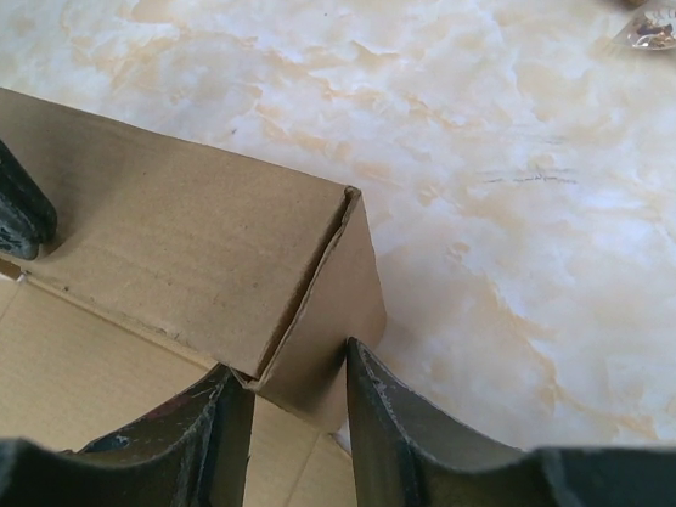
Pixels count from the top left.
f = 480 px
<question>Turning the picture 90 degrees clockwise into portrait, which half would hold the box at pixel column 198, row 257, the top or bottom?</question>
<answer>top</answer>
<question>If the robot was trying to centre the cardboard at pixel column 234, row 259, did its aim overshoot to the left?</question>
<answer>no</answer>
